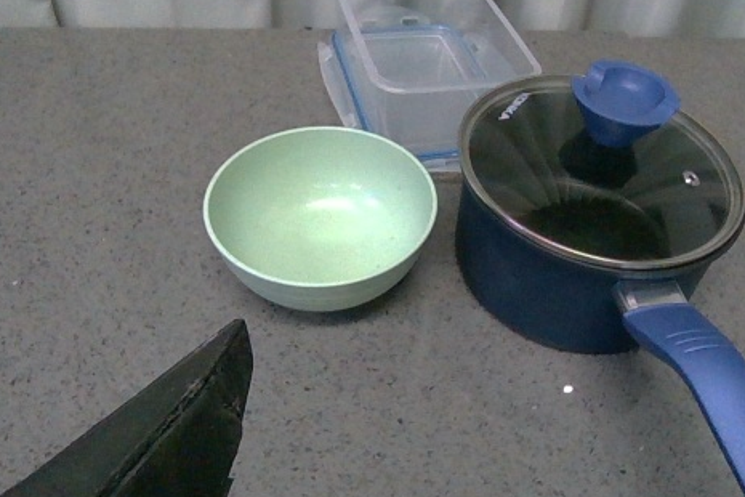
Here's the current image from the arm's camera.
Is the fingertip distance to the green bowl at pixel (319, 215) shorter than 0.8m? yes
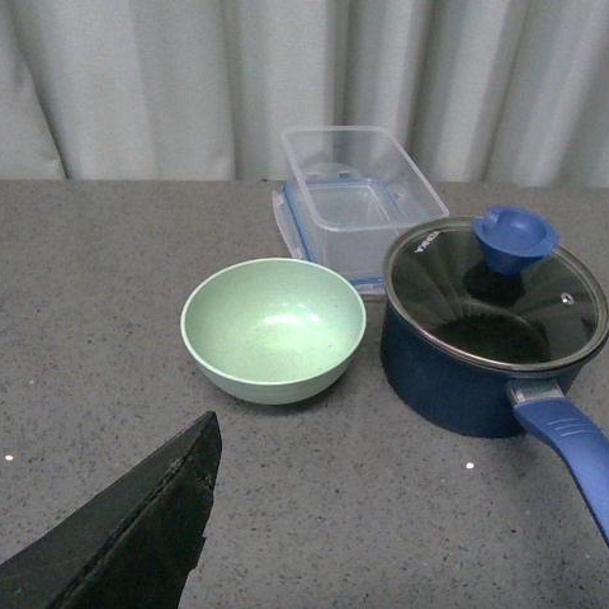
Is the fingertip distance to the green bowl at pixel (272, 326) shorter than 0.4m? yes
